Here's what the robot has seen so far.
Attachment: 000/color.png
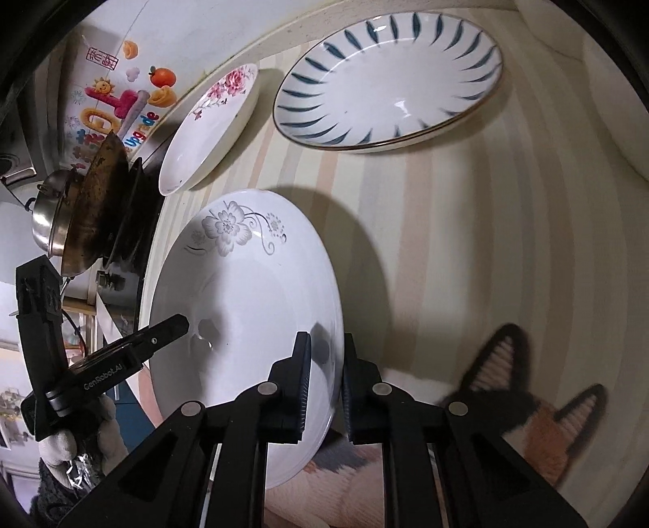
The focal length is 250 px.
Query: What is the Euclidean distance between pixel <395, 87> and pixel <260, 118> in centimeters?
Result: about 14.8 cm
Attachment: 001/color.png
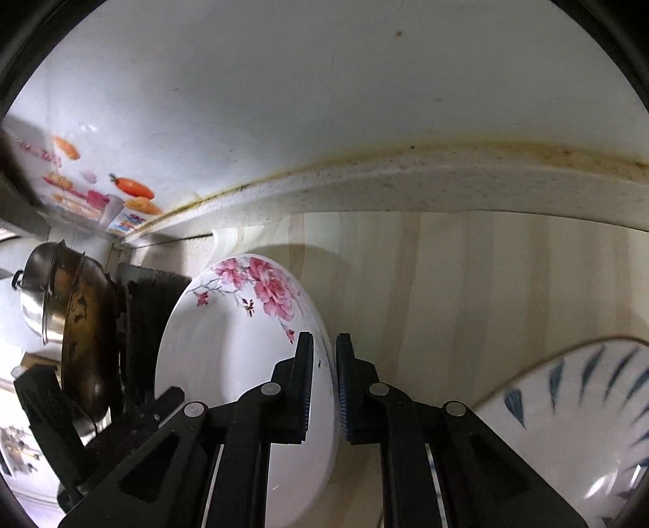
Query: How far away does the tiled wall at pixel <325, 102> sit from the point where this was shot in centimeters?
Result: about 9.0 cm
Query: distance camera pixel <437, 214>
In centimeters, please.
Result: about 13.2 cm
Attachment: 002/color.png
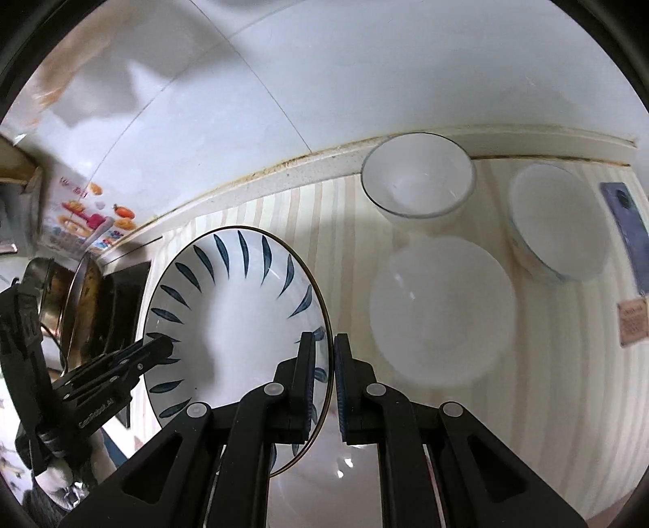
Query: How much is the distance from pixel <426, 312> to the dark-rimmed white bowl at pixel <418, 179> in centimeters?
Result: about 16.4 cm
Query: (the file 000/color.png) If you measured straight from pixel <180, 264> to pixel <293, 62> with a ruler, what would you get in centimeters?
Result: about 26.6 cm
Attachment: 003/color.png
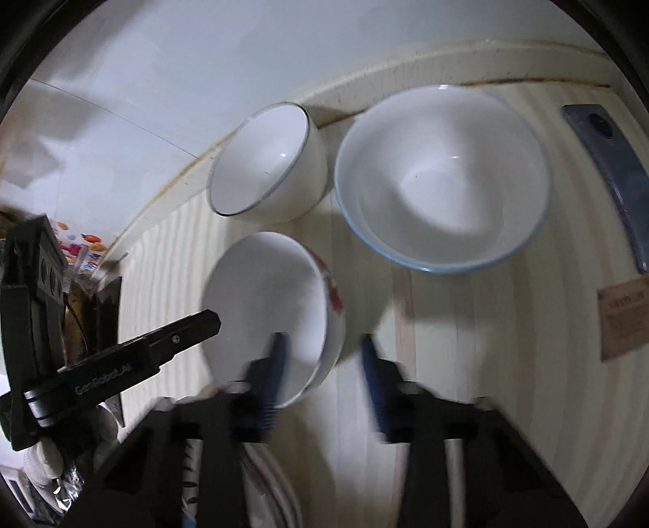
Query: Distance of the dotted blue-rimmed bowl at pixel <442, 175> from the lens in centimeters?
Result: about 16.1 cm
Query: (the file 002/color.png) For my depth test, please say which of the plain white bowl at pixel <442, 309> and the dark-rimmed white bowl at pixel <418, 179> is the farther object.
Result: the dark-rimmed white bowl
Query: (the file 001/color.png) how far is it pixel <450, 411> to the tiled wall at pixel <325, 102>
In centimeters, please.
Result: about 12.6 cm
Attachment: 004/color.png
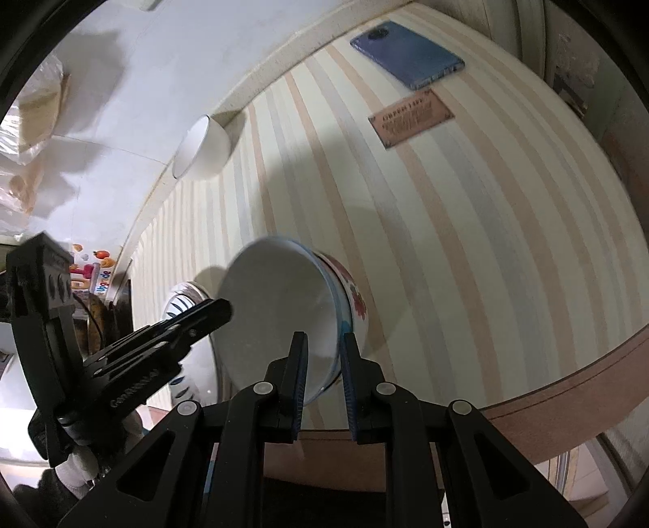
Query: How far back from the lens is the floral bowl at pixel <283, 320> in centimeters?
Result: about 18.1 cm
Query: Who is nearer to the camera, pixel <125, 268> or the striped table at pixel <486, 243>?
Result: the striped table at pixel <486, 243>
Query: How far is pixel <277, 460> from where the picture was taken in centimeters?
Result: about 23.3 cm
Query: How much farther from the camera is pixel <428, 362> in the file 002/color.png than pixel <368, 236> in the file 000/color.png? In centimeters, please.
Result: 4.7 cm
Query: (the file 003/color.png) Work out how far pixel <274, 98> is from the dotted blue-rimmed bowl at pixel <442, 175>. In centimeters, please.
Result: about 17.4 cm
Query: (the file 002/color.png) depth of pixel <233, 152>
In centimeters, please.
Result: about 29.5 cm
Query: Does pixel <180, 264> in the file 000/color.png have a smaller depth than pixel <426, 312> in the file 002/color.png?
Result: yes
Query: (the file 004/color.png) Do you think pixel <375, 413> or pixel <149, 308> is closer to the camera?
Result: pixel <375, 413>
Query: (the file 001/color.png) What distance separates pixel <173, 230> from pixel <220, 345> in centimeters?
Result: about 19.7 cm
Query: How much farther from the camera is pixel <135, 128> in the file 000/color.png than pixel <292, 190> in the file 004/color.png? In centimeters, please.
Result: 15.5 cm
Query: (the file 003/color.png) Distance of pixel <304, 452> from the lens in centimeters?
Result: about 17.2 cm
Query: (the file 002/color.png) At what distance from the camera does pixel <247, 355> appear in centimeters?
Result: about 16.9 cm
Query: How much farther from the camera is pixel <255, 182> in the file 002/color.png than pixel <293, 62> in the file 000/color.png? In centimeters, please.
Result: 11.6 cm
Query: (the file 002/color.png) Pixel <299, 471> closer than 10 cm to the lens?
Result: no
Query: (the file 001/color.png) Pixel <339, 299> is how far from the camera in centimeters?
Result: about 15.5 cm
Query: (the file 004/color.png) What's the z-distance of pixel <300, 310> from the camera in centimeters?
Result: about 18.2 cm
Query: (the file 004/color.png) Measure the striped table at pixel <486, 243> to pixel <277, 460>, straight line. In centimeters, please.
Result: about 30.7 cm
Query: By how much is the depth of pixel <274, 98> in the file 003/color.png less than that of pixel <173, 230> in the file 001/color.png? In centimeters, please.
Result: 9.4 cm
